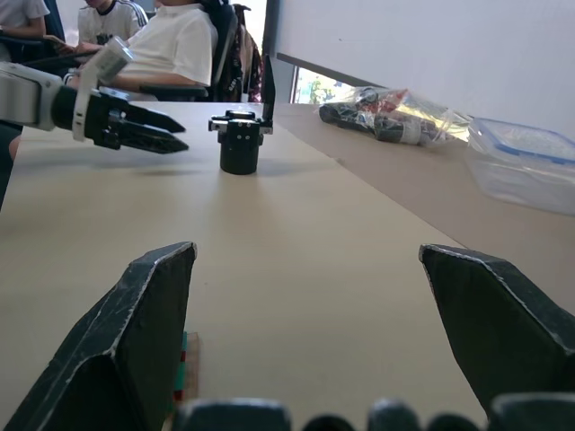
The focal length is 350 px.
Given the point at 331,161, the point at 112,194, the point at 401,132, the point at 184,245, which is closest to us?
the point at 184,245

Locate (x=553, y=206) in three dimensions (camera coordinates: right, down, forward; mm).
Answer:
(362, -11, 479)

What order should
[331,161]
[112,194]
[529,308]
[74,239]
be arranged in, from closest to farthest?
1. [529,308]
2. [74,239]
3. [112,194]
4. [331,161]

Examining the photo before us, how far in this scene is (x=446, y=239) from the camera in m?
0.365

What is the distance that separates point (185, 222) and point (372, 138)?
0.457 m

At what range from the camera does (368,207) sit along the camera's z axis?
40.6cm

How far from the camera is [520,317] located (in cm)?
6.5

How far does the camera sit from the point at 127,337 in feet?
0.199

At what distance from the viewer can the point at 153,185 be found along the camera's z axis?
14.89 inches

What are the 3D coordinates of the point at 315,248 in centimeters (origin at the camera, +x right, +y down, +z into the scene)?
(2.3, 3.0, 31.3)

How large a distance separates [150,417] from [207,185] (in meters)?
0.347

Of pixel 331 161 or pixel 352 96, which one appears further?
pixel 352 96

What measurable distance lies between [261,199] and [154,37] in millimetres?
1377

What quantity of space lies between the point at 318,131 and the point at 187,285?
604mm

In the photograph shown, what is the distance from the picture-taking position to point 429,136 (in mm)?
652

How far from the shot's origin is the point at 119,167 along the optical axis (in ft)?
1.319

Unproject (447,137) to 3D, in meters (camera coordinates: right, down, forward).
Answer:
(0.291, -0.142, 0.646)

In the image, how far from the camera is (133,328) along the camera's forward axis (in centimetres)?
6.2

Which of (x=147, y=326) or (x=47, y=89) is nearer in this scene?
(x=147, y=326)

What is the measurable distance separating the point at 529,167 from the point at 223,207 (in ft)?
1.312

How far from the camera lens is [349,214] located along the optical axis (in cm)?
38.4

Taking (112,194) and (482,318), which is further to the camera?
(112,194)

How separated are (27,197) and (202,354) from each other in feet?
0.817
